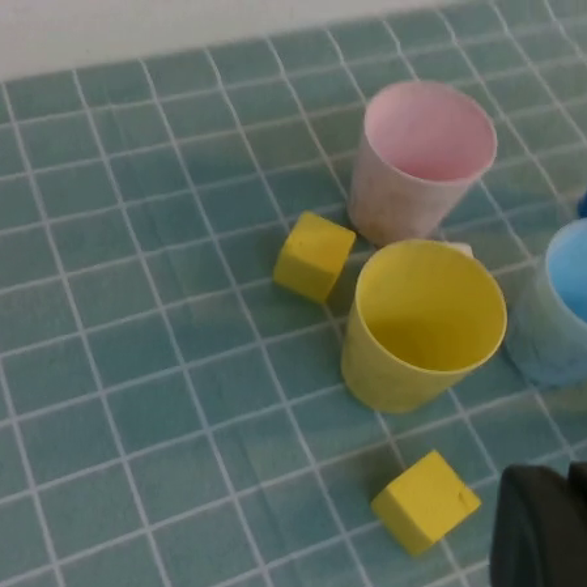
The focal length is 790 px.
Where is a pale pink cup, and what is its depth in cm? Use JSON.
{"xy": [429, 140], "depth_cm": 49.7}
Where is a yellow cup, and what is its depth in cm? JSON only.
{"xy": [429, 307], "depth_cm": 45.2}
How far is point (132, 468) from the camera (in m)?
0.433
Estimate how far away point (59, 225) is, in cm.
50.6
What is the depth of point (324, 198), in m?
0.540
